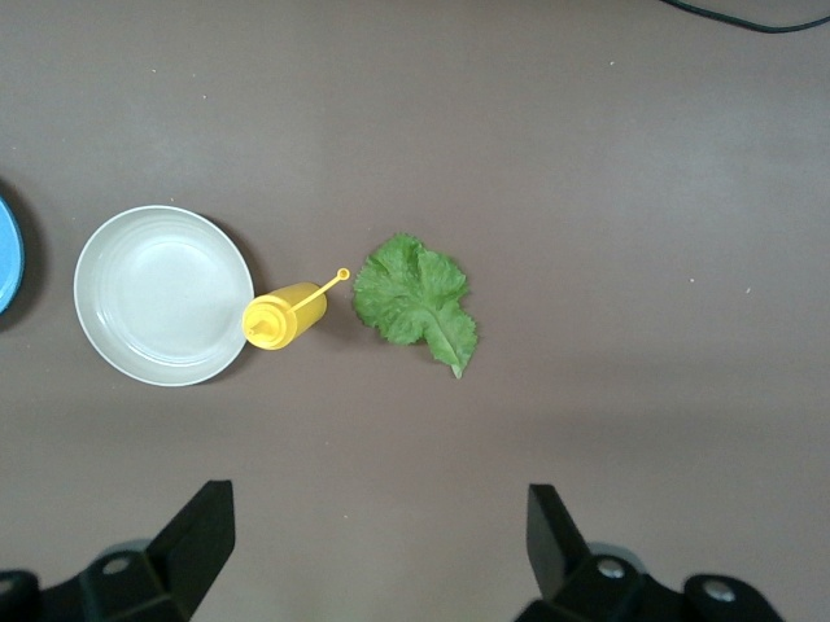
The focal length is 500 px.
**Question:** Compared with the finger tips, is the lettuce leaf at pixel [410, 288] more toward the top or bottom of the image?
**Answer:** Top

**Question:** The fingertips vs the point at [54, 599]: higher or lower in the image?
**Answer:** Higher

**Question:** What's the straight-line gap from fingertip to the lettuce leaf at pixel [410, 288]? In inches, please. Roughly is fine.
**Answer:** Roughly 16 inches

